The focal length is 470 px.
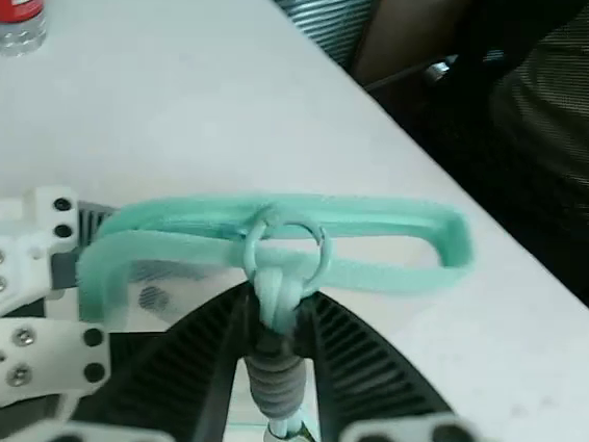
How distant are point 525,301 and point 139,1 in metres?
0.510

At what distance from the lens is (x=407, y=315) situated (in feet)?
1.330

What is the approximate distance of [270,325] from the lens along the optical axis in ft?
0.436

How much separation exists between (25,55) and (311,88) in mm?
287

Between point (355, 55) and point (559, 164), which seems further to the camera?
point (355, 55)

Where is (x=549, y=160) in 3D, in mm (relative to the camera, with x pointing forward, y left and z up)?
(695, -369, 87)

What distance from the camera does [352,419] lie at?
87 millimetres

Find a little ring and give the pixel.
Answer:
[282, 242]

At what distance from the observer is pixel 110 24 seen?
49.0 centimetres

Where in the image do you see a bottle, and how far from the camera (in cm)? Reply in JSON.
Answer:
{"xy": [0, 8], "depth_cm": 39.6}

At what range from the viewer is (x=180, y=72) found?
48.3 centimetres

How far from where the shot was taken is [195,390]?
9.4 cm

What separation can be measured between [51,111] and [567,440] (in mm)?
511

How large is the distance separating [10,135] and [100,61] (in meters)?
0.122

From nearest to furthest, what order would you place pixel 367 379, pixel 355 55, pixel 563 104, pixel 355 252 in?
pixel 367 379
pixel 355 252
pixel 563 104
pixel 355 55

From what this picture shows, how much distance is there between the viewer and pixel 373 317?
39.4 cm

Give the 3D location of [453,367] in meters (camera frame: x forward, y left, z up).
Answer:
(0.391, -0.129, -0.119)

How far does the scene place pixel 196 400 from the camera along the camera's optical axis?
0.091 meters

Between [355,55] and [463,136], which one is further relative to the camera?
[355,55]
